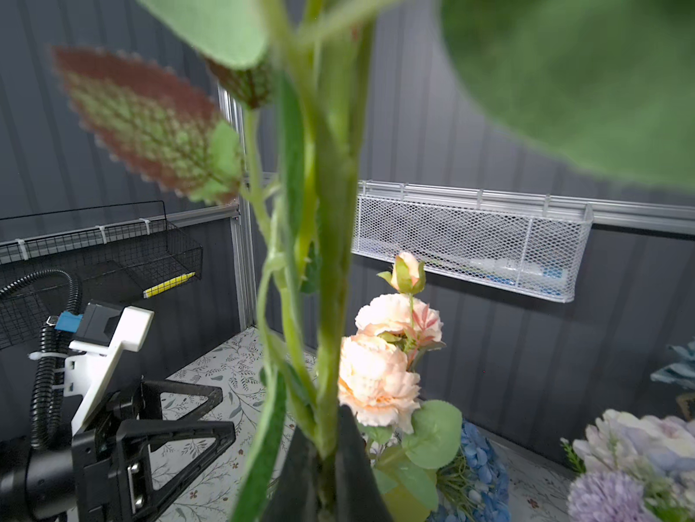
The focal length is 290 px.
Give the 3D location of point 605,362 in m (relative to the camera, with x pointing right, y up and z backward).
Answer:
(0.430, -0.158, -0.526)

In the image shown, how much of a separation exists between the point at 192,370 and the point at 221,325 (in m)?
0.181

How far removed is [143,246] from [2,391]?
1.147 ft

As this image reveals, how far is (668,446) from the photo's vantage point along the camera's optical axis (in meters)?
0.264

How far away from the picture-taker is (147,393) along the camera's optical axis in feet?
0.932

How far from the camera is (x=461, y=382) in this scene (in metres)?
0.677

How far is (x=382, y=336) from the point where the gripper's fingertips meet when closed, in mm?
154

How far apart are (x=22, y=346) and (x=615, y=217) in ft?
3.419

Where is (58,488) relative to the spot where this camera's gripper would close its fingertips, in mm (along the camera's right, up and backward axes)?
(-194, -101, -98)

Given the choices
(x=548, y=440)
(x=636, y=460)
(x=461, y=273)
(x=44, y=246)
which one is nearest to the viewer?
(x=636, y=460)

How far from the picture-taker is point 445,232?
0.532 metres

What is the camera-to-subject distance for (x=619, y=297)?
0.492 meters

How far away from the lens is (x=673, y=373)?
308mm

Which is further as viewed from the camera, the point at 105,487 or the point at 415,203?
the point at 415,203

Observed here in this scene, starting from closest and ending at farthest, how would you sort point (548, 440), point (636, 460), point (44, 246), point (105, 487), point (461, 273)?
point (105, 487) < point (636, 460) < point (461, 273) < point (44, 246) < point (548, 440)

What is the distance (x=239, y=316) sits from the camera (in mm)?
987

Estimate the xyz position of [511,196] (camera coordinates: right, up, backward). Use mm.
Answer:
(269, 101, -503)

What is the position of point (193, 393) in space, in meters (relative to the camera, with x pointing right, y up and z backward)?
(-0.164, -0.131, -0.302)

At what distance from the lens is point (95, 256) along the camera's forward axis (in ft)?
1.932

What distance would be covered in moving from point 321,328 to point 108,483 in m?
0.214

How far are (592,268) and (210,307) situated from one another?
0.913 metres

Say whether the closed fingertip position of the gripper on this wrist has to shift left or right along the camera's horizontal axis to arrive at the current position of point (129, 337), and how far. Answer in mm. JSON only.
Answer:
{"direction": "left", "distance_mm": 170}

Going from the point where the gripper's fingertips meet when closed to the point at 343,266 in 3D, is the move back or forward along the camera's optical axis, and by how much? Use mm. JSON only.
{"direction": "back", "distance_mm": 24}

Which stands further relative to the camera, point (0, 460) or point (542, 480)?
point (542, 480)

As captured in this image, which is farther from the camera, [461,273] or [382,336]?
[461,273]

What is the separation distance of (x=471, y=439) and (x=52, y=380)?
51.8cm

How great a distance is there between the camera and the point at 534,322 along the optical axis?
1.853ft
